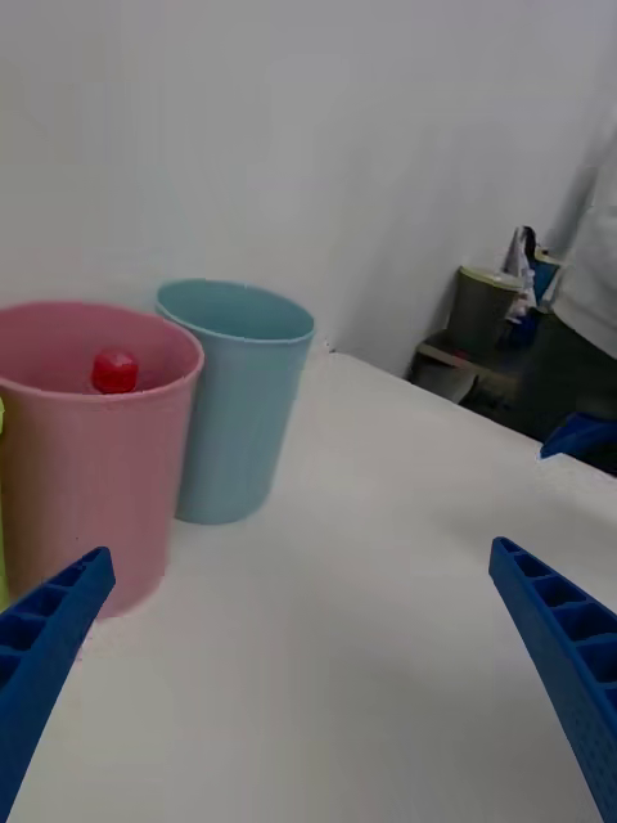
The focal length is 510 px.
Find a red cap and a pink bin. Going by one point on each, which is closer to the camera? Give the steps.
Red cap: at (109, 369), depth ≈ 43.9 cm
Pink bin: at (70, 470), depth ≈ 33.1 cm
Compare the depths: 33.1 < 43.9
Answer: pink bin
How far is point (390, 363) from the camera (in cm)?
142.1
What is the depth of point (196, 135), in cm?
53.0
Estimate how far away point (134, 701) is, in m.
0.374
